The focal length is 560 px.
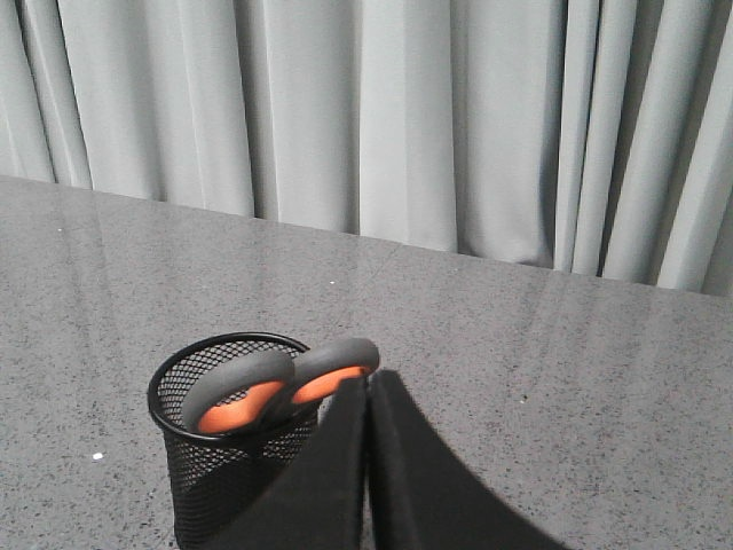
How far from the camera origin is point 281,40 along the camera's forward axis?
66.6cm

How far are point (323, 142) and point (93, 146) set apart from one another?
356mm

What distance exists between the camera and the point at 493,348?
1.649 feet

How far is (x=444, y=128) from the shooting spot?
66.5cm

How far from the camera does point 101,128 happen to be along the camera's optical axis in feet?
2.617

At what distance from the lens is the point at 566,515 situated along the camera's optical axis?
1.119ft

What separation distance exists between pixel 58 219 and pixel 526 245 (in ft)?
1.994

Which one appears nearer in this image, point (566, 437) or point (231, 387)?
point (231, 387)

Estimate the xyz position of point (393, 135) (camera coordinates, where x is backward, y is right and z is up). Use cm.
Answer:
(-67.2, 2.7, 15.2)

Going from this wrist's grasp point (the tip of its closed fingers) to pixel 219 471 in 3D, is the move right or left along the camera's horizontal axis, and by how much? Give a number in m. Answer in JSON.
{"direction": "left", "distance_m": 0.070}

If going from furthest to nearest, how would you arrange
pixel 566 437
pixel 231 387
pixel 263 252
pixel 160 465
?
pixel 263 252, pixel 566 437, pixel 160 465, pixel 231 387

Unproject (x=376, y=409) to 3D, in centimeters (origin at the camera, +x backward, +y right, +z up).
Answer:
(-9.5, 0.1, -2.5)

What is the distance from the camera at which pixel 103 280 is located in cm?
59.6

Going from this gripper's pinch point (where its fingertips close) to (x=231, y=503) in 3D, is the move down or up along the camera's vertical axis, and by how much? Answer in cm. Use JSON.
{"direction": "down", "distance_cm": 8.4}

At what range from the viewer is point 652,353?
1.655 ft

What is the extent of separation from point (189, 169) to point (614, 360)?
602 millimetres

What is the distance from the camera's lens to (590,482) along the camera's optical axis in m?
0.364

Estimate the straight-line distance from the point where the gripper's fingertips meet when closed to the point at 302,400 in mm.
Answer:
131

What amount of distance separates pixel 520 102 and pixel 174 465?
537 millimetres

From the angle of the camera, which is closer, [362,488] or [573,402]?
[362,488]

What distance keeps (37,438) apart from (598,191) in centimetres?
57.7

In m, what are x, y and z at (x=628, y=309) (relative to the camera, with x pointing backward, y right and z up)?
(-0.577, 0.263, -0.048)

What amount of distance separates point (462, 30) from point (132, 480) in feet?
1.817

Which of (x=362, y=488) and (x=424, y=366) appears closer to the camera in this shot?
(x=362, y=488)

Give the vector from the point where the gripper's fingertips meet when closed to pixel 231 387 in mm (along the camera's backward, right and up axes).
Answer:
(-73, -48, -10)

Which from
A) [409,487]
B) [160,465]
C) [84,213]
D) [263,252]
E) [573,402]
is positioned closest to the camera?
[409,487]

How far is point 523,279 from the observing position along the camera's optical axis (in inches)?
24.87
